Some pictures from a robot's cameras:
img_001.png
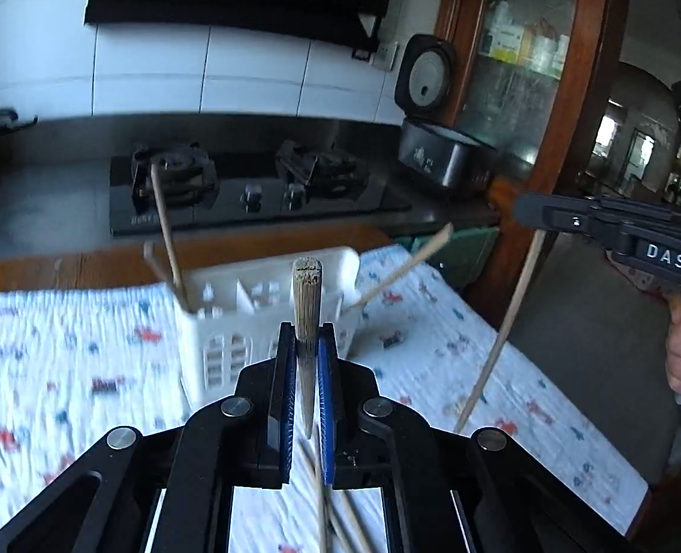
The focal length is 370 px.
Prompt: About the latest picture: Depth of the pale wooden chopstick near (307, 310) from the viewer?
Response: Around 110 mm

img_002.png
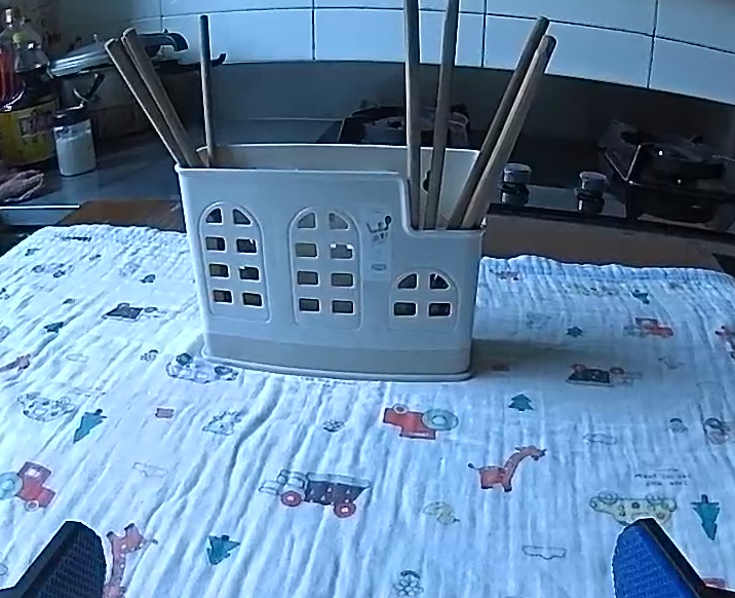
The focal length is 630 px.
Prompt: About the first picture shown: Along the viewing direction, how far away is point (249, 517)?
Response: Around 273 mm

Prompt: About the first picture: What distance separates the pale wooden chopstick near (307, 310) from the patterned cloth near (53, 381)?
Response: Around 386 mm

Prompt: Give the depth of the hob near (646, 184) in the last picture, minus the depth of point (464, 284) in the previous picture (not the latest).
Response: -327 mm

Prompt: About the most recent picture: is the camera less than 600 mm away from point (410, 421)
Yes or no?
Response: Yes

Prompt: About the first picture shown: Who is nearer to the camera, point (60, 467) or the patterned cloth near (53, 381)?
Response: Point (60, 467)

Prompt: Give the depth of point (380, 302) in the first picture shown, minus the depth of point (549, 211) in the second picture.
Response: -194 mm

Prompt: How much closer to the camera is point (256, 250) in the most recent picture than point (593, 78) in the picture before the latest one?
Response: 397 mm

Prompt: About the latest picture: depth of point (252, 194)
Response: Around 378 mm

